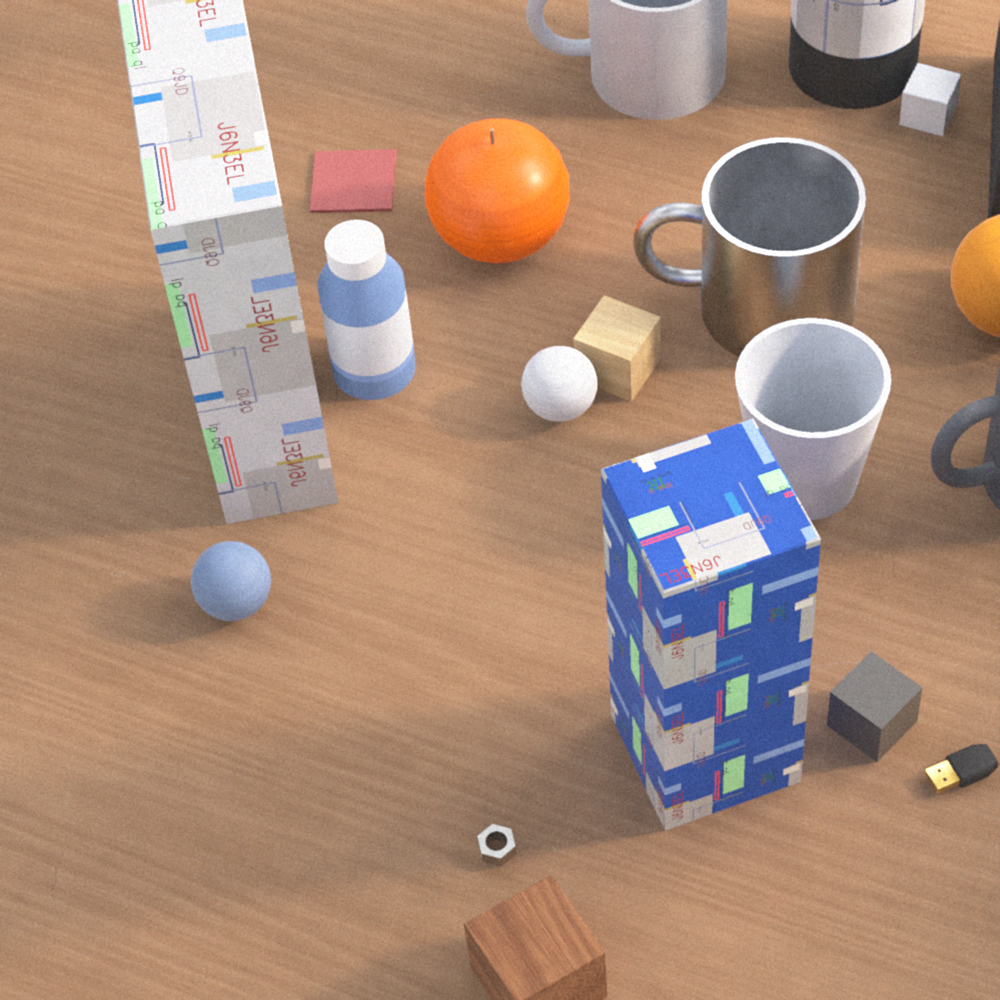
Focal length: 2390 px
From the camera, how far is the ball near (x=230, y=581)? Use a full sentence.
From the viewpoint of this photo, the ball near (x=230, y=581) is 118cm away.

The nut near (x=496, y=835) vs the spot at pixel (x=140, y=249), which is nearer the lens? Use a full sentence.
Looking at the nut near (x=496, y=835) and the spot at pixel (x=140, y=249), the camera sits closer to the nut near (x=496, y=835).

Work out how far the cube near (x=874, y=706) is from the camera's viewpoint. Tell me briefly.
The camera is separated from the cube near (x=874, y=706) by 112cm.

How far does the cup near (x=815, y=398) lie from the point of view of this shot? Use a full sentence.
In this image, the depth of the cup near (x=815, y=398) is roughly 123cm.

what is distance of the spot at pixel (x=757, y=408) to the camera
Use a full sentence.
The distance from the camera to the spot at pixel (x=757, y=408) comes out to 121cm.

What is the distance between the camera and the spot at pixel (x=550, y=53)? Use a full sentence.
In this image, the depth of the spot at pixel (x=550, y=53) is roughly 144cm.

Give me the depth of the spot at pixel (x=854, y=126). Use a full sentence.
Relative to the camera, the spot at pixel (x=854, y=126) sits at a depth of 139cm.

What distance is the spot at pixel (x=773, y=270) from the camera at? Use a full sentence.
From the viewpoint of this photo, the spot at pixel (x=773, y=270) is 122cm away.

